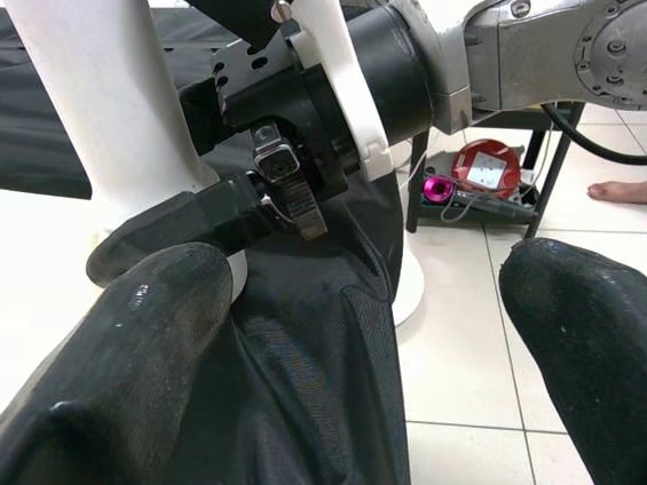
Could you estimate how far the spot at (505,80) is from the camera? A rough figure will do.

In this image, the depth of the spot at (505,80) is roughly 148 millimetres.

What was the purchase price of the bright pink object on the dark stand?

The photograph cannot show its price.

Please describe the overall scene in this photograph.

Two dark gripper fingers extend into the foreground, and beyond them is robotic equipment with white, black and metallic grey parts, alongside draped black fabric. The floor is covered with pale tiles, and a dark stand in the background holds a red round object and a bright pink item. Part of a person's bare foot is visible at the right edge.

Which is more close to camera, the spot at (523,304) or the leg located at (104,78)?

Between the spot at (523,304) and the leg located at (104,78), the lens is nearest to the spot at (523,304).

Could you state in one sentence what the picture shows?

The picture shows a close view past dark gripper fingers of a robotic arm with black and white parts, black fabric, and a dark stand on a pale tiled floor.

